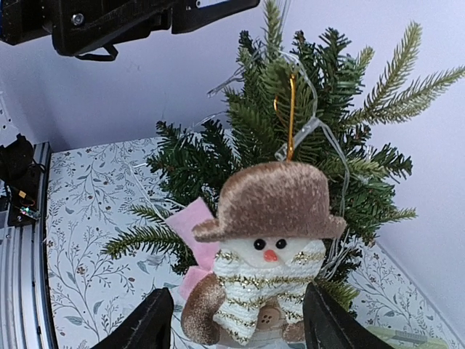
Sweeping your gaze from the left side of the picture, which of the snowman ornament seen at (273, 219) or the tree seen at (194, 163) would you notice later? The snowman ornament.
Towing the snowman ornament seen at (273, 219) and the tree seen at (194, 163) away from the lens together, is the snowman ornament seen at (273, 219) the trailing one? Yes.
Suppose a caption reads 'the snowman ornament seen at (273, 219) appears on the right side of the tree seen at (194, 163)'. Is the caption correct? Yes.
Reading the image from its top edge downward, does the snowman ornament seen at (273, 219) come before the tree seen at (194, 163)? No.
